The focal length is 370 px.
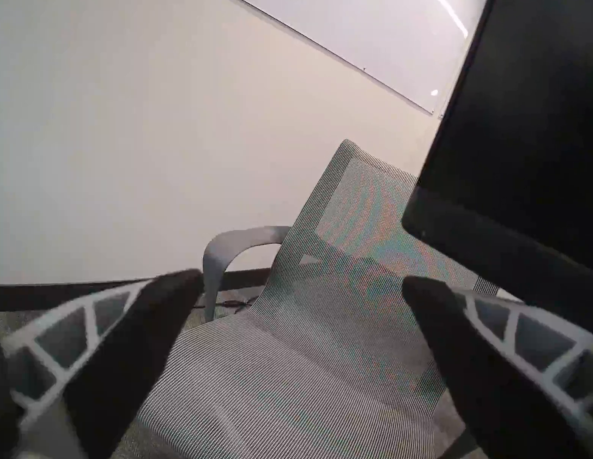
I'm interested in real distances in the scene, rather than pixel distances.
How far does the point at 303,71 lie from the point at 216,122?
448 millimetres

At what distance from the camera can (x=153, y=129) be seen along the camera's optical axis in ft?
3.978

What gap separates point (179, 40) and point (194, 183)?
0.540m

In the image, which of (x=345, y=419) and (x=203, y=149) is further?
(x=203, y=149)

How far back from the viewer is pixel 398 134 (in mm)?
2163

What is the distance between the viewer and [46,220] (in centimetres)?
113.7

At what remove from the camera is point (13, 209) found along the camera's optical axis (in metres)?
1.047

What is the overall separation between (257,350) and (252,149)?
951 millimetres

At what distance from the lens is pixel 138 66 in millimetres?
1075

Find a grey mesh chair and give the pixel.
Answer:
[299,380]

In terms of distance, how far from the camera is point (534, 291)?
92mm

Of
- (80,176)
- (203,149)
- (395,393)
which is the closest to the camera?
(395,393)

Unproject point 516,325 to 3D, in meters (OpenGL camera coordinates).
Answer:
(0.045, -0.021, -0.073)

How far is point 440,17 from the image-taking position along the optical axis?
1.873 meters

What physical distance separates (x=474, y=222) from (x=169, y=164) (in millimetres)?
1342

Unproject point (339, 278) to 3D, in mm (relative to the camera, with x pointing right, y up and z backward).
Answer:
(106, -125, -906)

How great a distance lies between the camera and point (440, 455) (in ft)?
2.170

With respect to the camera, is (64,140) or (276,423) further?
(64,140)
